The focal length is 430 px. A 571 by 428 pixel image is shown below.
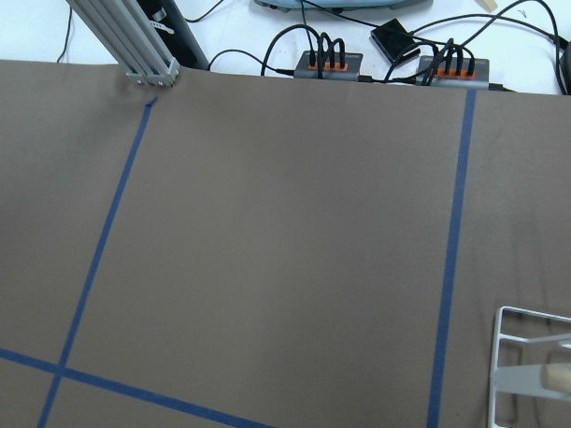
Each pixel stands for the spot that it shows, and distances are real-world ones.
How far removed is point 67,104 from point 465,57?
55.9 centimetres

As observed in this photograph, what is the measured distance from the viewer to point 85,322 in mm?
494

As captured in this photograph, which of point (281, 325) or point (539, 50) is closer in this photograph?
point (281, 325)

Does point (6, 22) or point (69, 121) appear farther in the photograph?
point (6, 22)

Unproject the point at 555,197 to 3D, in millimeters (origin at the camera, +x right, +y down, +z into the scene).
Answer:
(271, -16, 433)

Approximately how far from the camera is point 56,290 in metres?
0.52

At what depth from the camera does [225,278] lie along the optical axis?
477 mm

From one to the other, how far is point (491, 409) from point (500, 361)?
1.69 inches

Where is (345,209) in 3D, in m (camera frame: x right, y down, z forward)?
(0.066, -0.005, 0.474)

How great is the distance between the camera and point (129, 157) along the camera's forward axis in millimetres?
557

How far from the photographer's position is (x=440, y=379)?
401 mm

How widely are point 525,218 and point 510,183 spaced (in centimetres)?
3.9

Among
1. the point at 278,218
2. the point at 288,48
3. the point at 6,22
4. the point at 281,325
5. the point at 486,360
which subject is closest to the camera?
the point at 486,360

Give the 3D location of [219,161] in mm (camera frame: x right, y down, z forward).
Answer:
(-81, -65, 528)

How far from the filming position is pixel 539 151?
1.479 ft

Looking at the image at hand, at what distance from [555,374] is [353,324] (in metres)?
0.21

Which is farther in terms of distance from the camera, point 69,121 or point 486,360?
point 69,121

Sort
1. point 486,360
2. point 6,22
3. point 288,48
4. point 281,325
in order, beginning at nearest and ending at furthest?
1. point 486,360
2. point 281,325
3. point 288,48
4. point 6,22

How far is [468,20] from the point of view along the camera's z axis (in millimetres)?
639

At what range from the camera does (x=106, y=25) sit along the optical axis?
0.48 m

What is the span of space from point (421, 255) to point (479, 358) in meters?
0.11

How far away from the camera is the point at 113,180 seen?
551 mm

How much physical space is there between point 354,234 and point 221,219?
155 millimetres
